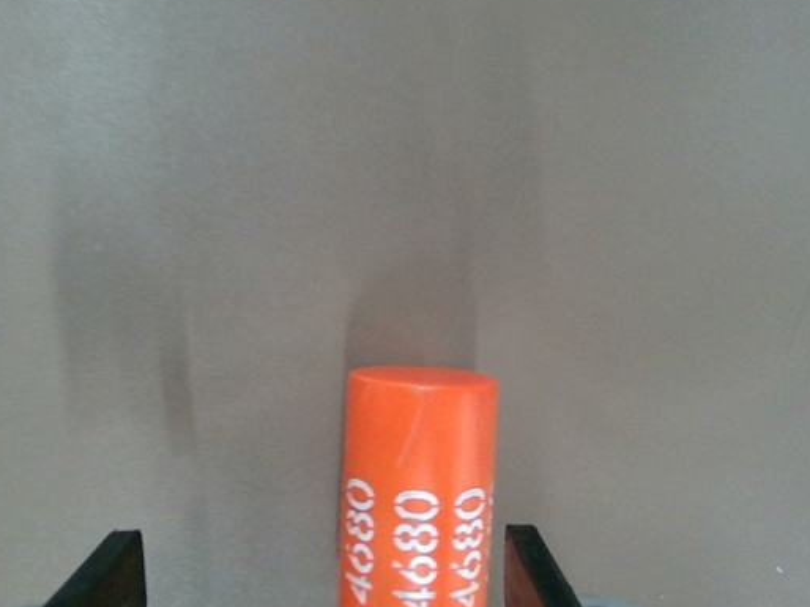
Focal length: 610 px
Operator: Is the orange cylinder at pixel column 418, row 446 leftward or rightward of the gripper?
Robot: right
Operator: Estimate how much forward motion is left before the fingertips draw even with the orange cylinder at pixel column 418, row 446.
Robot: 0.9 cm
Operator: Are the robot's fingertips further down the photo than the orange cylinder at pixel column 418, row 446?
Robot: yes
